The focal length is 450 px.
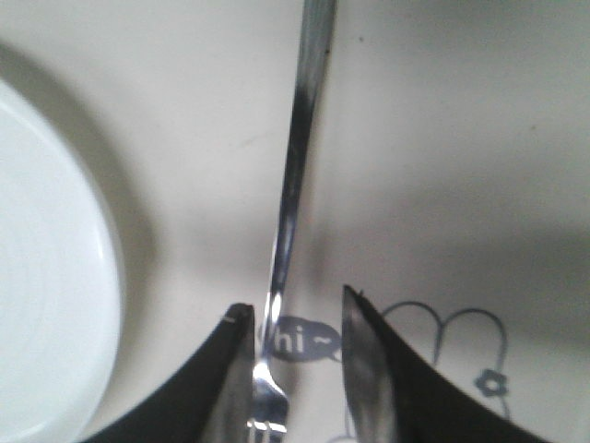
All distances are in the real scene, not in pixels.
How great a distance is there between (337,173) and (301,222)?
22 mm

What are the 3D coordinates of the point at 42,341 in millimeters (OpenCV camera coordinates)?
(-100, 53, 184)

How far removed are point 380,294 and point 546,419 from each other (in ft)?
0.246

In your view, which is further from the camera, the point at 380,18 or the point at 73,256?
the point at 73,256

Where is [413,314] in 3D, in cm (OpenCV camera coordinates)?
(4.4, 3.8, 16.7)

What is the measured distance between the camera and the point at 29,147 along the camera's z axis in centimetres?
16.9

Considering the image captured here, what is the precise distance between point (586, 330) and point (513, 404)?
0.121 feet

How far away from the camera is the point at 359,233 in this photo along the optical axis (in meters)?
0.164

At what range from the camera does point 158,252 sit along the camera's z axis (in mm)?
174

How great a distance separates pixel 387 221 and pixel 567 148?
0.206 ft

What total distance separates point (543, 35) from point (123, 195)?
155 mm

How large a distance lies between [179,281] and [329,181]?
7.0 cm

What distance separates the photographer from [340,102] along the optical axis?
6.22 inches

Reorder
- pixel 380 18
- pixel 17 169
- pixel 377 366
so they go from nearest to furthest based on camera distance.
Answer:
1. pixel 377 366
2. pixel 380 18
3. pixel 17 169

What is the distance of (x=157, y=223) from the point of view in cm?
17.3

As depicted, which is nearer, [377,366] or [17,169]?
[377,366]

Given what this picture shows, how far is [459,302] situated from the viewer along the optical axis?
0.537 feet

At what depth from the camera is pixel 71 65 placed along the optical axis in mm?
166

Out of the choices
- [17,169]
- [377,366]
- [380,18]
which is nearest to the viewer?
[377,366]

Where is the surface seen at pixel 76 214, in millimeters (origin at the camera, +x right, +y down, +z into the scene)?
(-80, 1, 170)

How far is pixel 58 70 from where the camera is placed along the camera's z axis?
0.167 m

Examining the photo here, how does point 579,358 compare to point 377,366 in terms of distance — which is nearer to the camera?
point 377,366

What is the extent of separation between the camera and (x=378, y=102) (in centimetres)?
15.6
